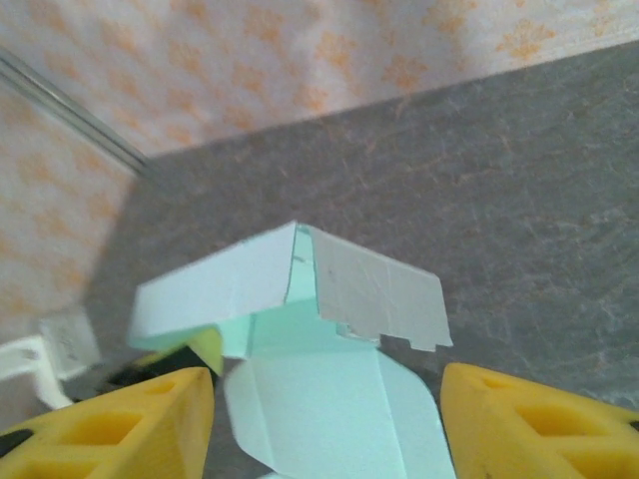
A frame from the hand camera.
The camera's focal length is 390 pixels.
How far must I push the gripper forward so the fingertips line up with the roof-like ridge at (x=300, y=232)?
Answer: 7.9 centimetres.
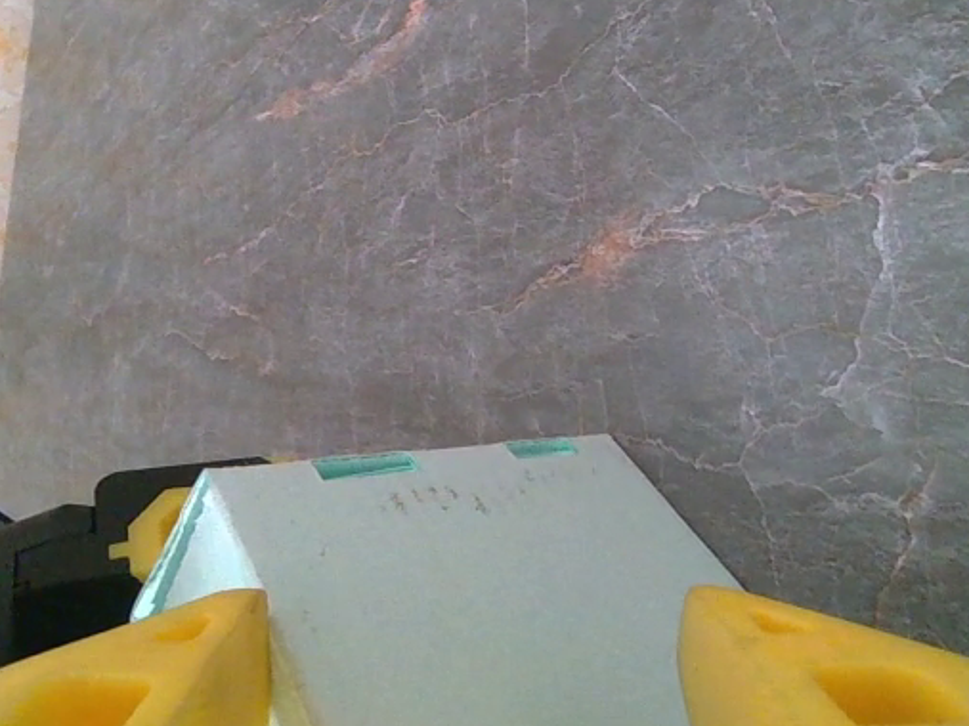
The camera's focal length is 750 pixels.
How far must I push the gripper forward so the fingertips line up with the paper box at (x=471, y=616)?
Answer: 1.1 centimetres.
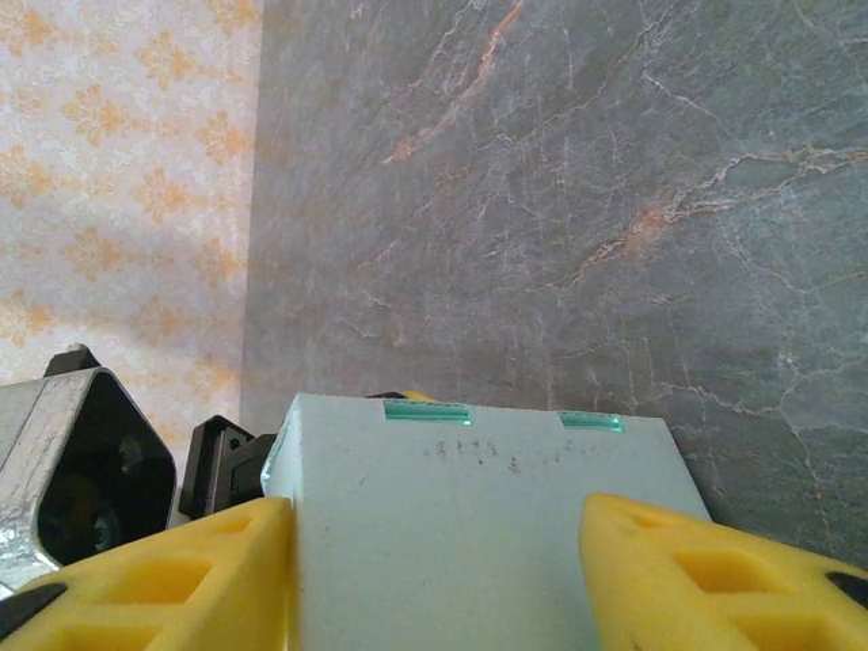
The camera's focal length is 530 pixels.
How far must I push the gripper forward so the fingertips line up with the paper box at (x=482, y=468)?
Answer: 1.0 centimetres.
